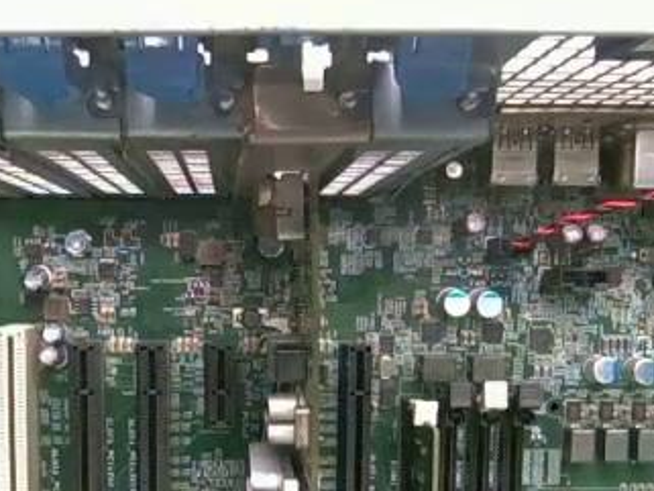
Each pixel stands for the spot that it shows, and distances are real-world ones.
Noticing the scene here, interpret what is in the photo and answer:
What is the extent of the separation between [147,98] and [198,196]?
109 millimetres

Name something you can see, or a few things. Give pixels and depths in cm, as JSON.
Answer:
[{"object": "green motherboard", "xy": [184, 351], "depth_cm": 24.1}]

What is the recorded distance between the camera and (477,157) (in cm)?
24.7

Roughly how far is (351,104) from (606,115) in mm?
111

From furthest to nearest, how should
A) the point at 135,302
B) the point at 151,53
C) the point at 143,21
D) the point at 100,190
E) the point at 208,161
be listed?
the point at 135,302 > the point at 100,190 > the point at 208,161 > the point at 151,53 > the point at 143,21

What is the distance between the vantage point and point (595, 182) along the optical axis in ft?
0.789

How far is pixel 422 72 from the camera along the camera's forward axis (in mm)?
130

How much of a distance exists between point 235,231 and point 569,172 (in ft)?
0.321

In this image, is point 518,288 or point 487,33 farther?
point 518,288

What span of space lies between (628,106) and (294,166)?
10.1 cm

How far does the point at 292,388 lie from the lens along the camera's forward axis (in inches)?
7.32

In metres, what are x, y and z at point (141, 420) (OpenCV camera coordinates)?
(-0.056, 0.053, 0.236)

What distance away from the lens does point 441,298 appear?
24.7 centimetres

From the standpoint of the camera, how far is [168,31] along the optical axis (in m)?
0.096

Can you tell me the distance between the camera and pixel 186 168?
0.583ft

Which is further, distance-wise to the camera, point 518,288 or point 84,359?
point 518,288

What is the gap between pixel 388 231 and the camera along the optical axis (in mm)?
250

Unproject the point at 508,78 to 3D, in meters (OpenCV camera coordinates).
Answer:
(0.040, -0.036, 0.187)
